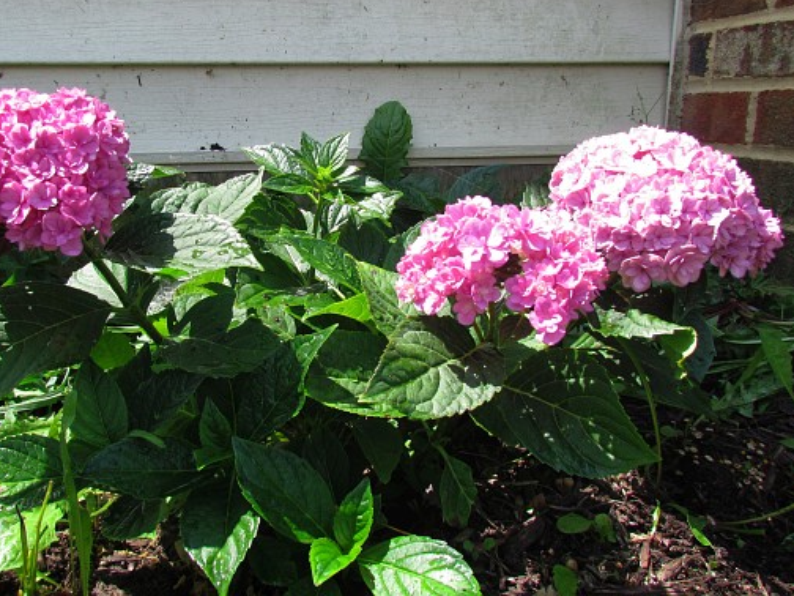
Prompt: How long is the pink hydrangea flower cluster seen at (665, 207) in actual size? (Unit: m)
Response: 0.168

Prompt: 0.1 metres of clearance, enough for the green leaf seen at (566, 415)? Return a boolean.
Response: True

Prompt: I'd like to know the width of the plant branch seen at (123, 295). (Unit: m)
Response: 0.008

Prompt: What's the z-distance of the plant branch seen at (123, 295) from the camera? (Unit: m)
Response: 0.803

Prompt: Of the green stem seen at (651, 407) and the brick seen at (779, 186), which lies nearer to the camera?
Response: green stem

